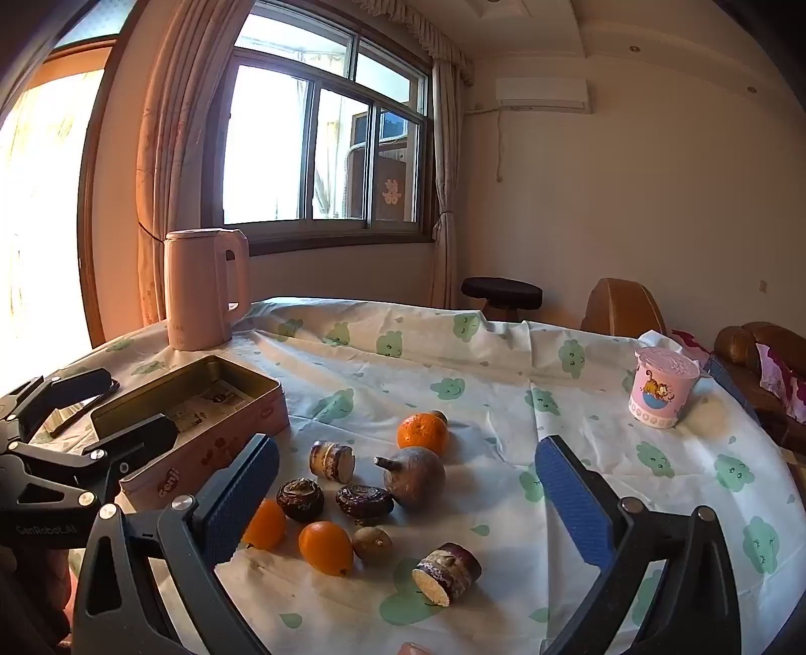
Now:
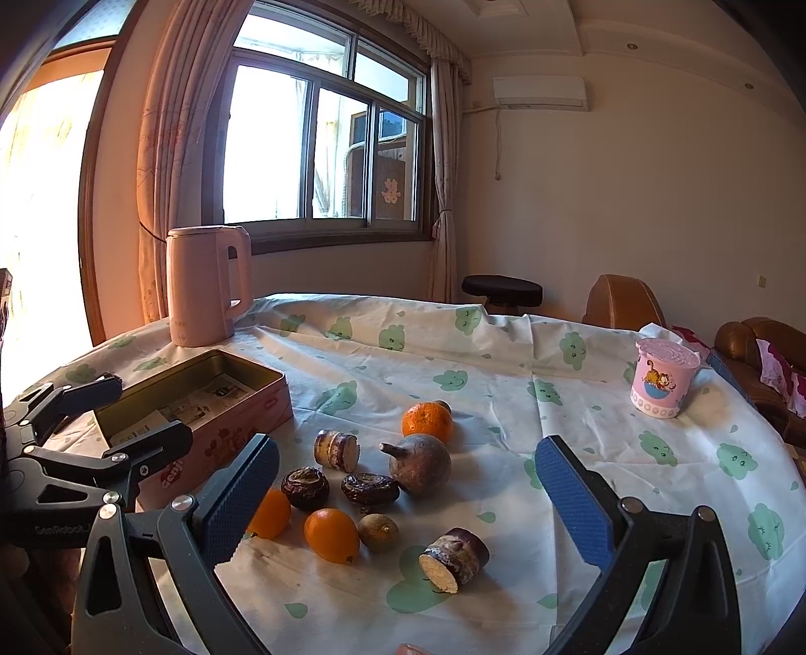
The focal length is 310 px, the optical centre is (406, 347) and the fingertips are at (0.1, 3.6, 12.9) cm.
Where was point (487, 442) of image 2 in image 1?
[483, 453]
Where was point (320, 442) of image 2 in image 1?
[315, 453]
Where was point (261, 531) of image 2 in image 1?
[256, 542]
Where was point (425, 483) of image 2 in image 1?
[419, 497]
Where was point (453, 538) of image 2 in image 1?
[445, 553]
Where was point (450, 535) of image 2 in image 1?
[442, 550]
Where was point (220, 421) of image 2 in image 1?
[216, 431]
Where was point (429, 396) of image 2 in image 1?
[426, 405]
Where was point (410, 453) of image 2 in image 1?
[405, 467]
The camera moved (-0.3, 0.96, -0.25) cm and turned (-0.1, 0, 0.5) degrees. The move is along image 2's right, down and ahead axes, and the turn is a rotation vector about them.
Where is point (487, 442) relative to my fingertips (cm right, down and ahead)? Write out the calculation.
In image 1: (483, 453)
Lens distortion: too large to triangulate
Depth ≈ 28.2 cm
Right of the camera ≈ 7.8 cm
Down from the camera ≈ 9.1 cm
From the fingertips = (right, down, depth) − fingertips = (7.8, 9.1, 28.2) − (0.1, 3.6, 12.9) = (7.7, 5.5, 15.3) cm
Would the fingertips close on that exact spot? no
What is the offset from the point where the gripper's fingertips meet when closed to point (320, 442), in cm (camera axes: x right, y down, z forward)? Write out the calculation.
In image 1: (315, 453)
Lens distortion: too large to triangulate
Depth ≈ 23.8 cm
Right of the camera ≈ -7.1 cm
Down from the camera ≈ 7.8 cm
From the fingertips = (right, down, depth) − fingertips = (-7.1, 7.8, 23.8) − (0.1, 3.6, 12.9) = (-7.2, 4.2, 10.9) cm
Would the fingertips close on that exact spot? no
